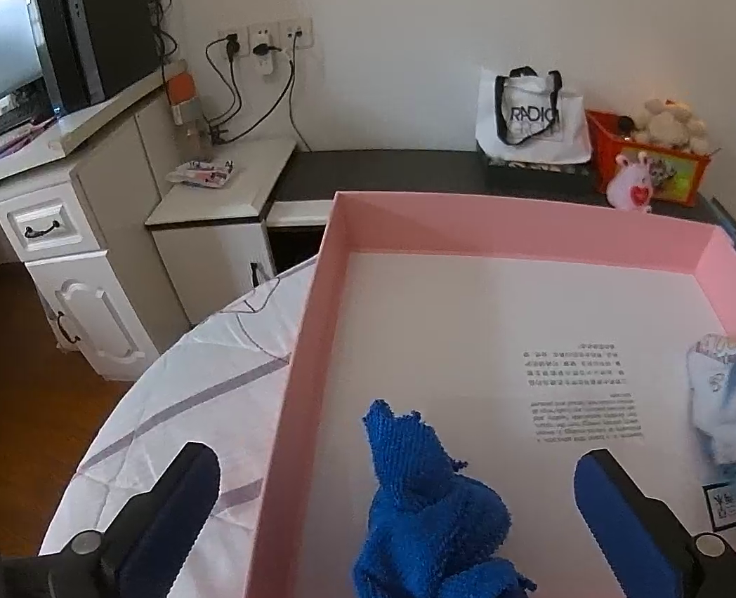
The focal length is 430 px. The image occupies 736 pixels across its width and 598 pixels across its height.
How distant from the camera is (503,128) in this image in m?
1.24

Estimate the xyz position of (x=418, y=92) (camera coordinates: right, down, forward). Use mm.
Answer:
(163, -705, 1393)

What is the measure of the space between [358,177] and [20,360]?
167.3 centimetres

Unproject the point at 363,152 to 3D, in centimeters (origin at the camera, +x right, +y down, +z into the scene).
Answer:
(-1.9, -52.2, 153.2)

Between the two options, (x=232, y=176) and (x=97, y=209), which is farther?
(x=232, y=176)

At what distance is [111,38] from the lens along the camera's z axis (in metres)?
1.01

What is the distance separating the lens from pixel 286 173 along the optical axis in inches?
56.02

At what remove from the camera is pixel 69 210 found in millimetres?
968

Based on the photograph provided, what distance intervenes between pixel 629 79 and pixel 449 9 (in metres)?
0.65

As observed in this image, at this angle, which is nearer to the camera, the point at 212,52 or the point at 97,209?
the point at 97,209

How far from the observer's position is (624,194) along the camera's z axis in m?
1.10

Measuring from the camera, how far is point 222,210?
119.1 centimetres

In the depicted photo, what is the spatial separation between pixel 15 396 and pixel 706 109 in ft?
9.62

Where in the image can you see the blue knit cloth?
[435, 539]

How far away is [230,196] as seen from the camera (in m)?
1.25

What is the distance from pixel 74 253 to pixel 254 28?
944 millimetres

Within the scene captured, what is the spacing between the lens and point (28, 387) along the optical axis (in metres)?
1.44

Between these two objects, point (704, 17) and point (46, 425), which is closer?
point (704, 17)
